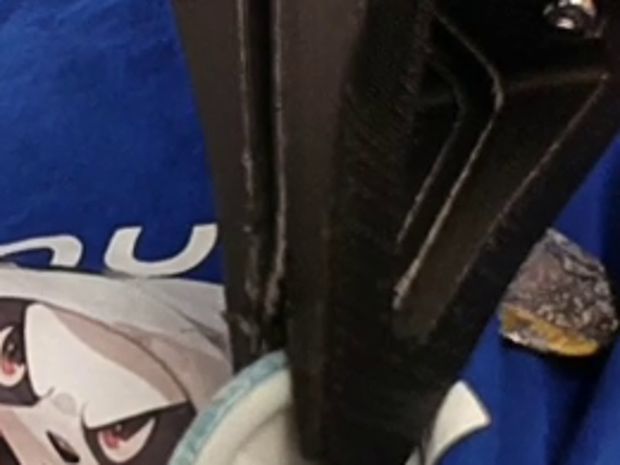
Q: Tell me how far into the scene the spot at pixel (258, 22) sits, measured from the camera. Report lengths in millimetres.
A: Approximately 87 mm.
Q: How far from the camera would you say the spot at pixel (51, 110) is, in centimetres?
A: It's about 25 cm away.
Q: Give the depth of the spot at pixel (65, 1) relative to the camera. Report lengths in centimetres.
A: The depth is 30 cm.
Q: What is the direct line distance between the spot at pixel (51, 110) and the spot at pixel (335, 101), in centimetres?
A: Straight line: 19 cm.
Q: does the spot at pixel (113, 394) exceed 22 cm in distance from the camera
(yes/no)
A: no
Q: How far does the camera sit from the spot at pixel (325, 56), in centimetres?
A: That's 8 cm.
